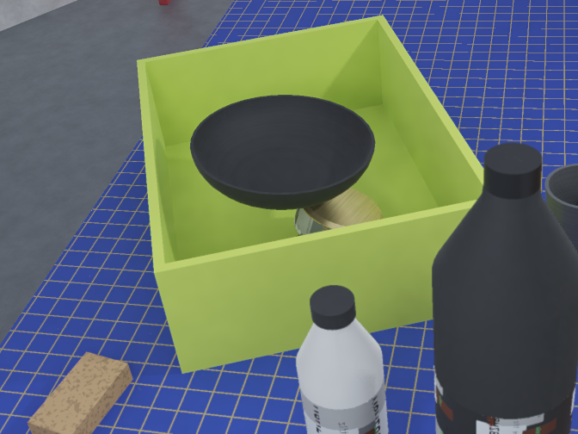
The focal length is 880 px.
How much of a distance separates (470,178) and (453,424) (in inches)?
11.98

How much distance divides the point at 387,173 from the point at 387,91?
5.20 inches

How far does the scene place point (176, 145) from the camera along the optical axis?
3.616 feet

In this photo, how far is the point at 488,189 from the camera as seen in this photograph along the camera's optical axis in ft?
1.51

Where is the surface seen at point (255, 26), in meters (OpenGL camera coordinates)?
(-0.053, 0.295, -1.362)

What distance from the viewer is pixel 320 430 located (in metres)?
0.62

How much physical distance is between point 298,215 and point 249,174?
6.9 centimetres

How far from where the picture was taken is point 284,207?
2.614ft

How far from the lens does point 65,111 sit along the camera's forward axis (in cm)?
277.2

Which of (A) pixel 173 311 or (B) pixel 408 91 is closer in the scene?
(A) pixel 173 311

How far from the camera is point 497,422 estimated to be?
20.48 inches

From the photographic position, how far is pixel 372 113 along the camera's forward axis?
110.8 centimetres

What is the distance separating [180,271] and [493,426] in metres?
0.30

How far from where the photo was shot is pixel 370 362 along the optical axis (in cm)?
59.2

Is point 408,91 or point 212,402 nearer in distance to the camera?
point 212,402

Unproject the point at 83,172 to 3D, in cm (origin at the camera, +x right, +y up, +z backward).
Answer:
(-57.7, 12.4, -247.4)

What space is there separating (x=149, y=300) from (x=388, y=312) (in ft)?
0.80

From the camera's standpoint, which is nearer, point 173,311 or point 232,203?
point 173,311

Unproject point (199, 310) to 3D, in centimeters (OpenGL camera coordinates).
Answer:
(-7.6, -8.0, -75.3)

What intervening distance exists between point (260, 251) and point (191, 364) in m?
0.14

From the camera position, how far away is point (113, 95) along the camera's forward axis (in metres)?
2.82
